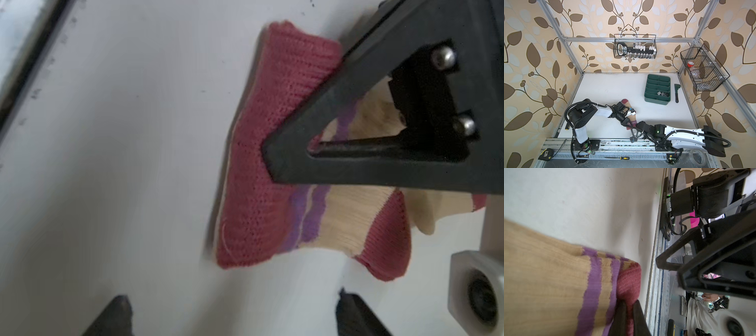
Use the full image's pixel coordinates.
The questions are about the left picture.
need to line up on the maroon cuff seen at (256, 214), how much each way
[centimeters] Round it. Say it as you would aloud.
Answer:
one centimetre right, zero centimetres up
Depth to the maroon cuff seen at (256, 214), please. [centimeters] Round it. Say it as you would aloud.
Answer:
thirteen centimetres
